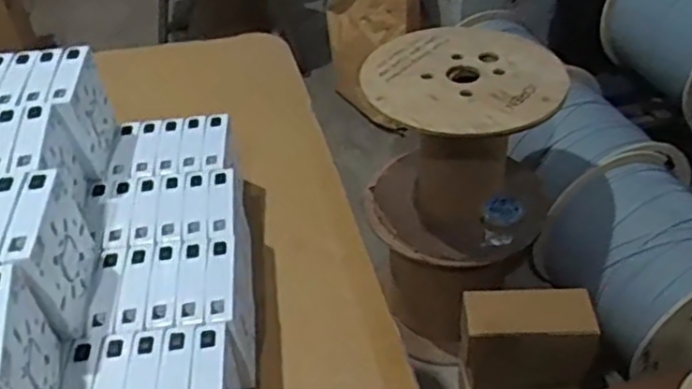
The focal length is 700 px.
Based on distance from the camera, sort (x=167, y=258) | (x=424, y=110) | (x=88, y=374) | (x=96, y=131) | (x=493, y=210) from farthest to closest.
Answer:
(x=493, y=210), (x=424, y=110), (x=96, y=131), (x=167, y=258), (x=88, y=374)

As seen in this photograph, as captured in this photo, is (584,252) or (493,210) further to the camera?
(584,252)

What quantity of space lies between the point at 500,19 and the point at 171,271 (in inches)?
61.75

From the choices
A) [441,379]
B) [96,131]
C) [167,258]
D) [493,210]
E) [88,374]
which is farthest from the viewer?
[441,379]

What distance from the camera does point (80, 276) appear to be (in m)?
0.51

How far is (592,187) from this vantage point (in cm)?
132.8

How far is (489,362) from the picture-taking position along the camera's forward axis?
3.879 ft

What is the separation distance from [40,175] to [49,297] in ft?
0.29

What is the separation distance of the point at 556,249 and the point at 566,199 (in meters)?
0.15

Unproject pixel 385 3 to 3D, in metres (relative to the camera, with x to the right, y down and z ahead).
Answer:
(0.103, -0.502, 1.814)

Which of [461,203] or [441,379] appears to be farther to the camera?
[441,379]

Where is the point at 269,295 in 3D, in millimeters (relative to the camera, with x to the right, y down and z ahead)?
(-67, 89, 610)

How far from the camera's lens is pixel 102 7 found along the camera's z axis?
2106 mm

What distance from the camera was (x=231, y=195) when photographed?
59.2 cm

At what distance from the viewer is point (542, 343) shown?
1.14m

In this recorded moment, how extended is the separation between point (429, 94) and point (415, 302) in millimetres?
446

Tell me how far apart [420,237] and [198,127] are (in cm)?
66.4

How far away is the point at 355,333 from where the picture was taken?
22.71 inches

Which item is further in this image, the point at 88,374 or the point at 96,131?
the point at 96,131

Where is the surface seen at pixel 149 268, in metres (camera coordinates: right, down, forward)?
(-0.150, 0.057, 0.536)

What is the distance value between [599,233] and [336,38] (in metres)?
0.98

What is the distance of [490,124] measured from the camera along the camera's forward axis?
1047 mm

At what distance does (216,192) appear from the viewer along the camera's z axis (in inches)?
23.29
